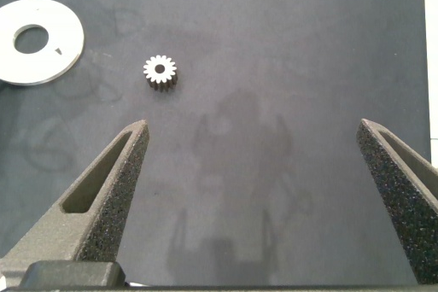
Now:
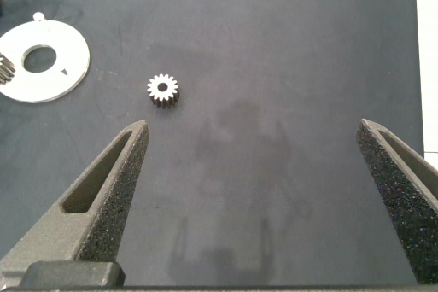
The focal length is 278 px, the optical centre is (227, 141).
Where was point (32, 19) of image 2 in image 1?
out of view
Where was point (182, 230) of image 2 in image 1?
[181, 216]
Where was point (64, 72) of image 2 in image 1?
[58, 51]
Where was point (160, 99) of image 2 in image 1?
[158, 81]
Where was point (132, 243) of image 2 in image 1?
[130, 230]
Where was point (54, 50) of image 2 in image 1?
[46, 31]
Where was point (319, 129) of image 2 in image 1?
[323, 112]
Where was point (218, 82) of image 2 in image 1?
[217, 64]
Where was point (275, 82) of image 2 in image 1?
[277, 64]
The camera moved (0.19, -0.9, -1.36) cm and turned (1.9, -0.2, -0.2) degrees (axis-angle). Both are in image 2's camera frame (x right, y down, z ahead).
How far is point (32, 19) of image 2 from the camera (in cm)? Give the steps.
Same point in image 1: out of view, so can't triangulate
Depth ≈ 43.5 cm
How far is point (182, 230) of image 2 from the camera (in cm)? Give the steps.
Same point in image 1: (181, 216)
Lens distortion: small
Without the rotation = (181, 216) rotated by (-1.9, 0.2, 0.2) degrees = (181, 226)
Parallax in y = 226 − 230 = -4 px, too small to triangulate
Depth ≈ 35.3 cm
